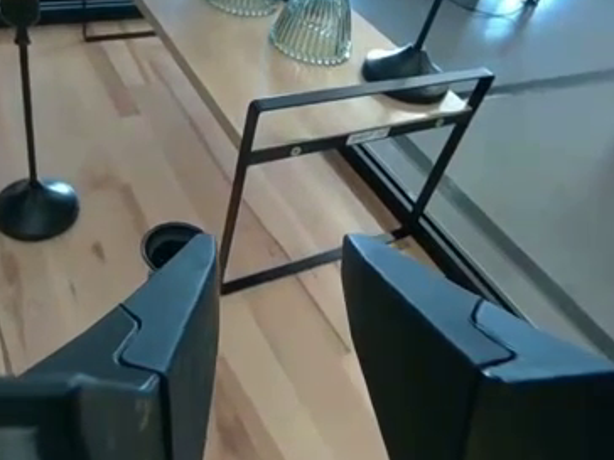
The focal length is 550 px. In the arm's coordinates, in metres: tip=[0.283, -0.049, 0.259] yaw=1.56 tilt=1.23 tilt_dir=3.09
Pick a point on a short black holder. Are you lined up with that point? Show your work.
Short black holder: at (34, 208)
Going straight down, the gripper lands: below the picture
Error right in the picture ≈ -0.151 m
Error up in the picture ≈ 0.248 m
Picture right, in the arm's axes = (cos(yaw), sin(yaw)) = (cos(1.56), sin(1.56)) = (0.011, 1.000)
Picture up, in the arm's axes = (-sin(yaw), cos(yaw)) = (-1.000, 0.011)
Move = error right × picture right + error up × picture up = -0.151 × (0.011, 1.000) + 0.248 × (-1.000, 0.011) = (-0.250, -0.148) m
New position = tip + move = (0.283, -0.049) + (-0.250, -0.148) = (0.033, -0.197) m
Length of the move = √((-0.250)² + (-0.148)²) = 0.291 m
Lined up (within 0.02 m)? 0.291 ≥ 0.02, so no
